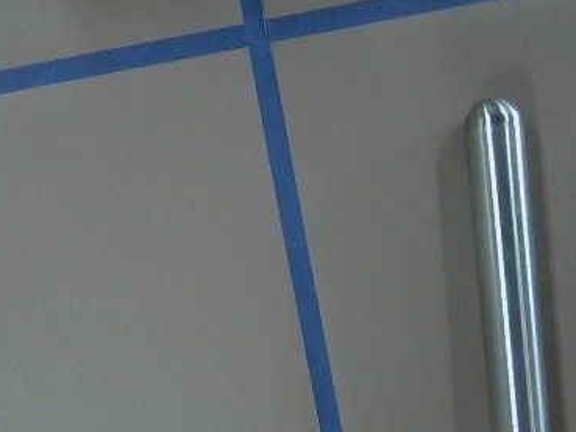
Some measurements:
Pixel <325, 409> appears at a camera distance of 0.33 m.
The range from the camera to pixel <297, 382> is 0.33 m.
The z-distance from the camera to pixel <330, 328> is 0.33 m.
From the viewpoint of this photo, pixel <52, 343> is 0.33 m away.
The z-distance from the camera to pixel <442, 251> is 0.33 m.
Measured point to point, pixel <297, 382> and pixel <500, 27> are 0.18 m apart.
The distance from the camera to pixel <500, 27> is 0.32 m.
From the viewpoint of this photo, pixel <2, 412> is 0.33 m away.
